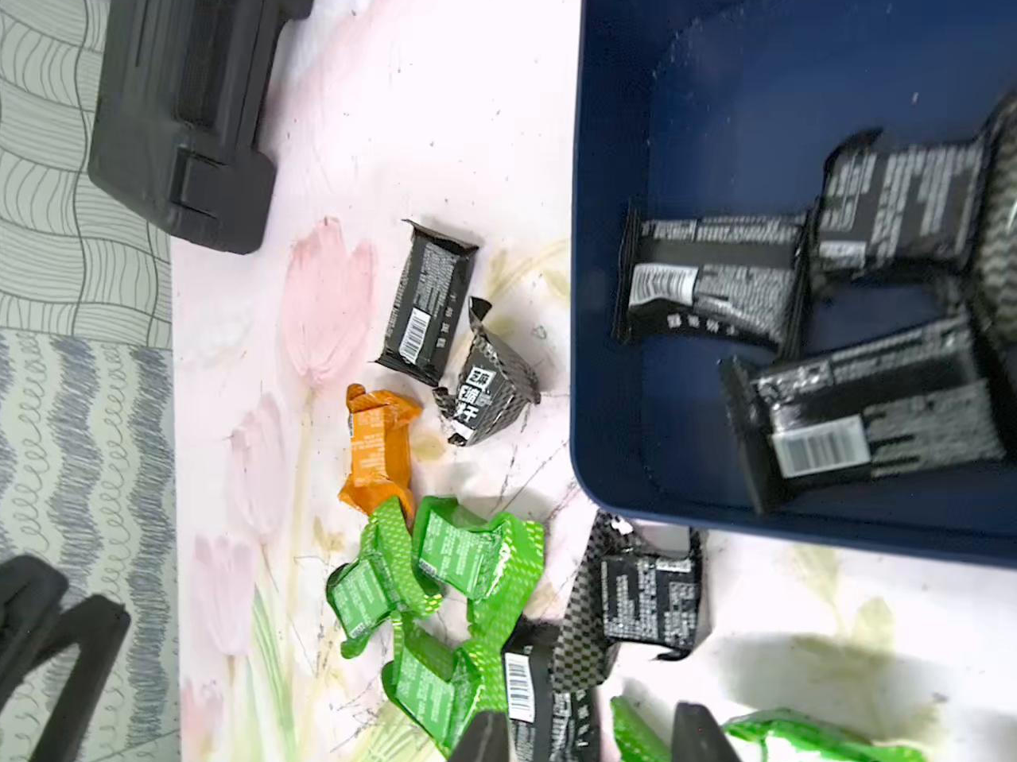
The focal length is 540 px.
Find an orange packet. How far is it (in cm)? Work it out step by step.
Location: (381, 410)
Edges: (376, 508), (384, 390)
Size in the image = √((384 − 376)² + (508 − 390)²) = 118 px
Real size ≈ 6.6 cm
Distance from the camera = focal length × real size ÷ size in the image = 540 × 6.6 ÷ 118 = 30.2 cm
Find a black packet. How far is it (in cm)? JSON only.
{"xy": [440, 264], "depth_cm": 28.4}
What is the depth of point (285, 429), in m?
0.392
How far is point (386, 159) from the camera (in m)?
0.334
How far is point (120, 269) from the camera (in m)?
0.514
